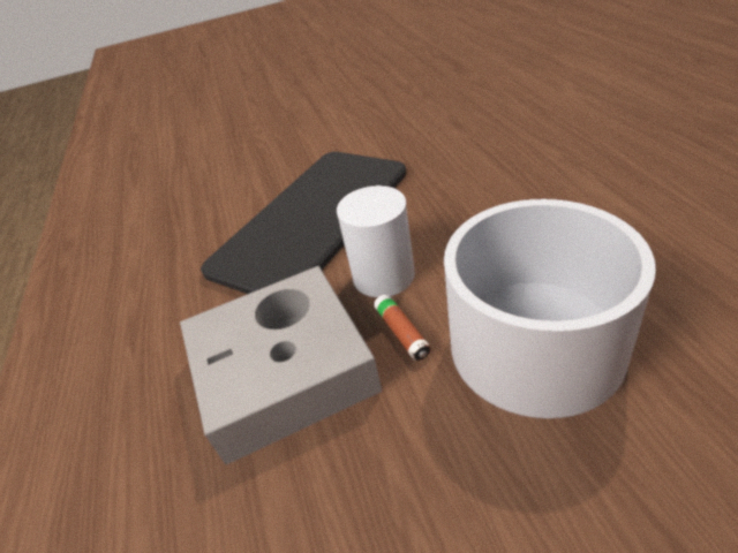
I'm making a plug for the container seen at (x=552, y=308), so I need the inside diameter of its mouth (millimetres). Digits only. 75
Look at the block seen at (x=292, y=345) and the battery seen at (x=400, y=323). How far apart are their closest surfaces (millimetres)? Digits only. 20
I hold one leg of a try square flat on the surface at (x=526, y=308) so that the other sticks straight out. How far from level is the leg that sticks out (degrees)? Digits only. 90
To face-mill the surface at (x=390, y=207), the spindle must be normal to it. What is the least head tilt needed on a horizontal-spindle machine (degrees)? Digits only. 90
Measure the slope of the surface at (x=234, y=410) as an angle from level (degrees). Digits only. 0
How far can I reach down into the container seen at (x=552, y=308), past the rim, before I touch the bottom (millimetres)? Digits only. 51
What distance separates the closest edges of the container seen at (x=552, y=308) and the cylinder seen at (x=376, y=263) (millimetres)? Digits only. 39
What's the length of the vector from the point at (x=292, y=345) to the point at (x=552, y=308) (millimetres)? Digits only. 134
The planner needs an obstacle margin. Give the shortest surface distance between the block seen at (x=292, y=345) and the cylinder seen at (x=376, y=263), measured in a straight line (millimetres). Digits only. 18
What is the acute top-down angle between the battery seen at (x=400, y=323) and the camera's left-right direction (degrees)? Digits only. 64
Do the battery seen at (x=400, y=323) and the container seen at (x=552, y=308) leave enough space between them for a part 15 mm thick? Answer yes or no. no
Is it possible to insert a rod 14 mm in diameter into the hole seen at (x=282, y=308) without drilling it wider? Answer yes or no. yes
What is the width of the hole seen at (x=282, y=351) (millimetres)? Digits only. 13
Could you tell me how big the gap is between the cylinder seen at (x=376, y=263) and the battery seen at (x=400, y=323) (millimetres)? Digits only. 7
